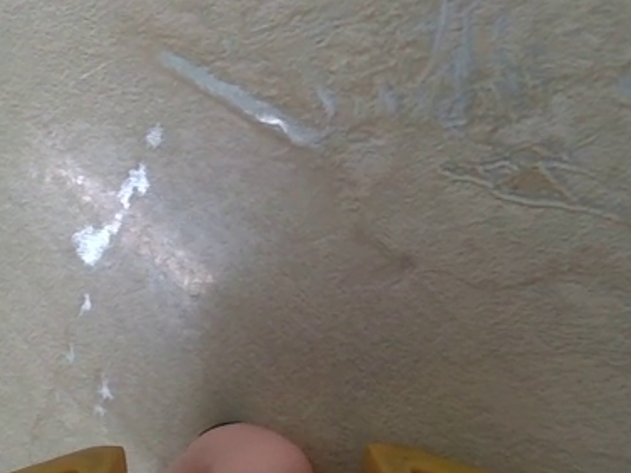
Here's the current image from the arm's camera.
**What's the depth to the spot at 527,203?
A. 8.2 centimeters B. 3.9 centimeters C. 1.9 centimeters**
A.

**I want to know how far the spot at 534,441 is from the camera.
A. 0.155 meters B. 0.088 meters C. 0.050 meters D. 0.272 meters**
B.

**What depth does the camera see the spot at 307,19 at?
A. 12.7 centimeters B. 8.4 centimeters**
B.

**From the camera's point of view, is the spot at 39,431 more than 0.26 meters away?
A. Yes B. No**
B.

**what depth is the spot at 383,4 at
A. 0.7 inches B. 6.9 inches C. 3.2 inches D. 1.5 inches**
C.

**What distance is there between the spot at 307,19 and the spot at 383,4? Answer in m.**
0.010 meters

